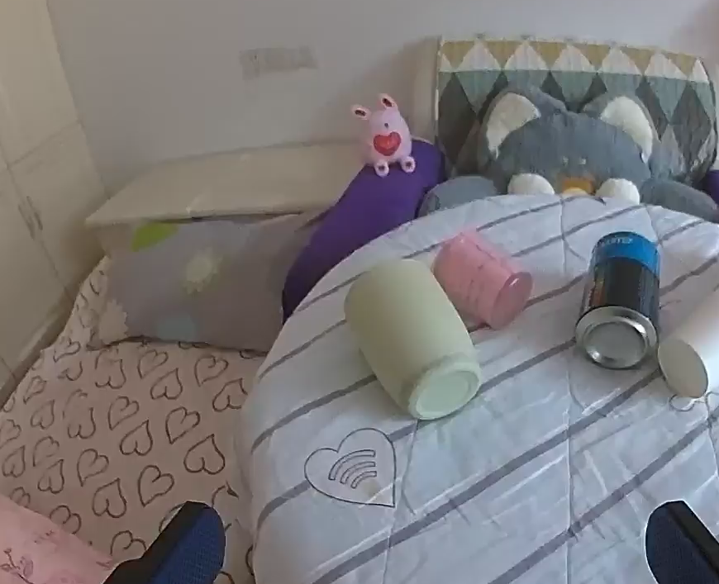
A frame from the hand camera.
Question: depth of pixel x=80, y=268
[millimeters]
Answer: Roughly 1829mm from the viewpoint.

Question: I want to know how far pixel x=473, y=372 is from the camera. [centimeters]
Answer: Looks like 32.9cm.

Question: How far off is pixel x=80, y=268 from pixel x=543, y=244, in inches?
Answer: approx 73.5in

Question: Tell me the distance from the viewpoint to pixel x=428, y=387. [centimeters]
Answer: It's roughly 32.6cm from the lens.

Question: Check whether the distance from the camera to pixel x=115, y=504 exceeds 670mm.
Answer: yep

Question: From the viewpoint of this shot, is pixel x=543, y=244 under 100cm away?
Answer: yep

